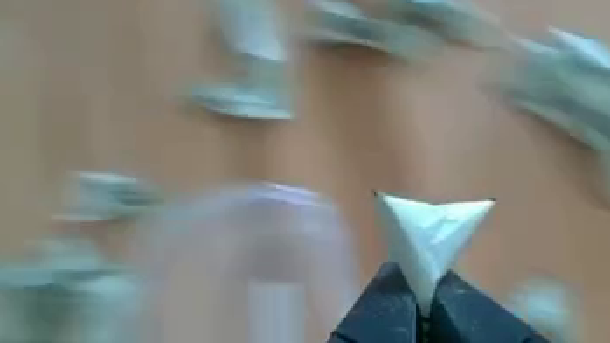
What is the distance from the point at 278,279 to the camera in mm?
266

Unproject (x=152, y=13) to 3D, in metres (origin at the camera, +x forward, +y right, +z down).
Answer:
(0.333, -0.085, -0.089)

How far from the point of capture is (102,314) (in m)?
0.283

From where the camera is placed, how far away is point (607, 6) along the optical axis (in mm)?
243

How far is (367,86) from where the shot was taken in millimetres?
275

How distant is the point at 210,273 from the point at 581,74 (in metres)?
0.193

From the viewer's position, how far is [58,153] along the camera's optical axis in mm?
332

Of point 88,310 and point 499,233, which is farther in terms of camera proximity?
point 88,310

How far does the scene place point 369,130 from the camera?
0.269 m

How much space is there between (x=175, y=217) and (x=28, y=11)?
17.6cm

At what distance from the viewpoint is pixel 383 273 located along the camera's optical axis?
0.100 metres

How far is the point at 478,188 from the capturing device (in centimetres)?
24.4

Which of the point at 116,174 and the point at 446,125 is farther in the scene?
the point at 116,174

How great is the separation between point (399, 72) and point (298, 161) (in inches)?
2.57

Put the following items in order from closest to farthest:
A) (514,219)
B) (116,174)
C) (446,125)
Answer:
1. (514,219)
2. (446,125)
3. (116,174)

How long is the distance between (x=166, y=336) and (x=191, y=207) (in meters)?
0.064

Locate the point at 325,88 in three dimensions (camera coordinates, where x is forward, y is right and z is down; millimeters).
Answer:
(283, 11, -41)

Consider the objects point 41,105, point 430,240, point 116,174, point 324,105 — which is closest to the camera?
point 430,240

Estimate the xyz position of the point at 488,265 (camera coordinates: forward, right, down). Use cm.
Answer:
(23.4, 7.9, 4.0)

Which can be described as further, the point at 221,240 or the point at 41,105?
the point at 41,105

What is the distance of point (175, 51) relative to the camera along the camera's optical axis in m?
0.321

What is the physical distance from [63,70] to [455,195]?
238 millimetres

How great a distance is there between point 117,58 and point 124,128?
4.4 cm
